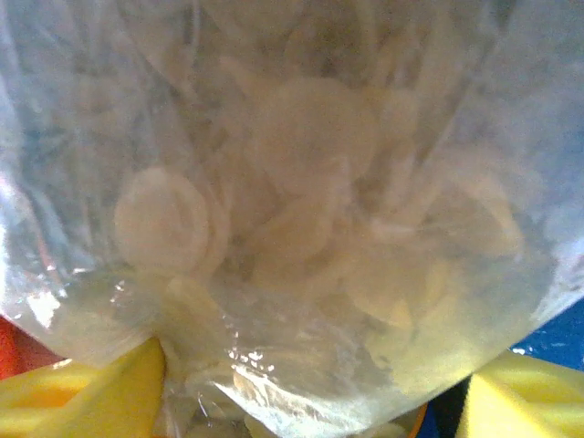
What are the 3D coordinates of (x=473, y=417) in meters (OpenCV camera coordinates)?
(0.036, 0.038, 0.069)

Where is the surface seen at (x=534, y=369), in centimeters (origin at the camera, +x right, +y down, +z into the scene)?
(4.8, 2.9, 7.0)

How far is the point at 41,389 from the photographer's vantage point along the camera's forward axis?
69 millimetres

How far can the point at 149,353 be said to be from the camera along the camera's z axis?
0.275 feet

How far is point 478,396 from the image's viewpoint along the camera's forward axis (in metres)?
0.066

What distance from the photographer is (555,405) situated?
0.059m

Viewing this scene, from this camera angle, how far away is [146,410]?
0.271ft

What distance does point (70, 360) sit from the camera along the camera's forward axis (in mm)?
76

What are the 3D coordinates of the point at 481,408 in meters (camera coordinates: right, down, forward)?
(0.036, 0.035, 0.066)

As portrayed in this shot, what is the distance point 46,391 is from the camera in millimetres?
70

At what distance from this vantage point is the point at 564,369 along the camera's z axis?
0.228 ft

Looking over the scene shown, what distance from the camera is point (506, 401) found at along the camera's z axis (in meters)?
0.059
